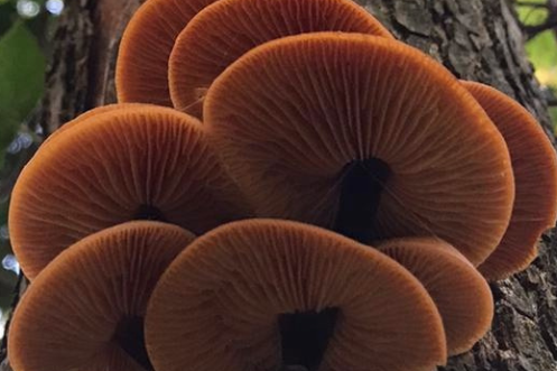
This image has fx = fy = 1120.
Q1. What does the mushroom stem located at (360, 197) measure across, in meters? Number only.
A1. 0.007

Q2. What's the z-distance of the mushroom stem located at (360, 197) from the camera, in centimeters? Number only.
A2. 18.8

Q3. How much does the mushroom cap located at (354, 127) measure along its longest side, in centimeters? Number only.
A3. 5.1

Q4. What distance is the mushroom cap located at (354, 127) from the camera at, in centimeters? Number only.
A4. 18.2

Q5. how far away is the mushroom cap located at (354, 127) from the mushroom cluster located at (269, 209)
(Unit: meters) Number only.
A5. 0.020

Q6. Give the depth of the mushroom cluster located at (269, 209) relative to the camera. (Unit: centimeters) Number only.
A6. 18.7

